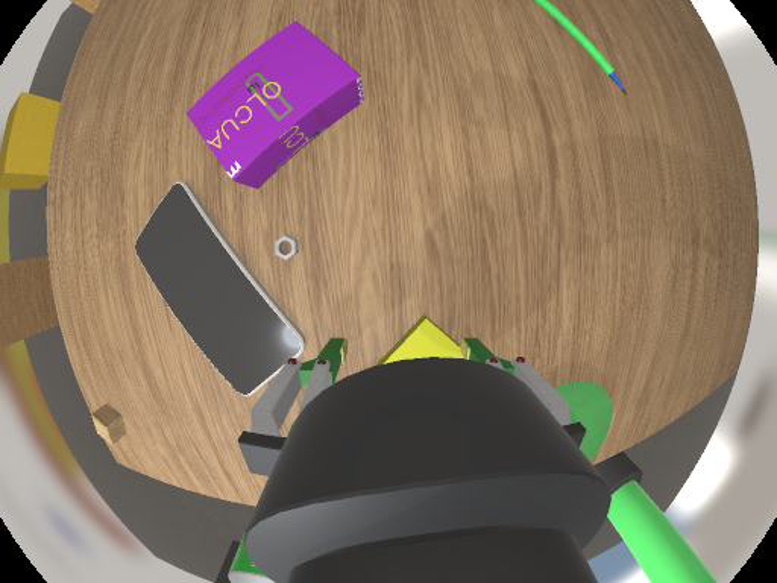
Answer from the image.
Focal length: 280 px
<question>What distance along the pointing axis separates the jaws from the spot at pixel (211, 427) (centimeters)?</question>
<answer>0.6 cm.</answer>
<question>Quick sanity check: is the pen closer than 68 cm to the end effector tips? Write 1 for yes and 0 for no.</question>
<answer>1</answer>
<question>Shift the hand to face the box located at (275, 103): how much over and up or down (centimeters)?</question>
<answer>6.9 cm to the left and 13.9 cm up.</answer>
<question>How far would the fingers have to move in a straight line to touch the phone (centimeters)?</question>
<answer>12.8 cm.</answer>
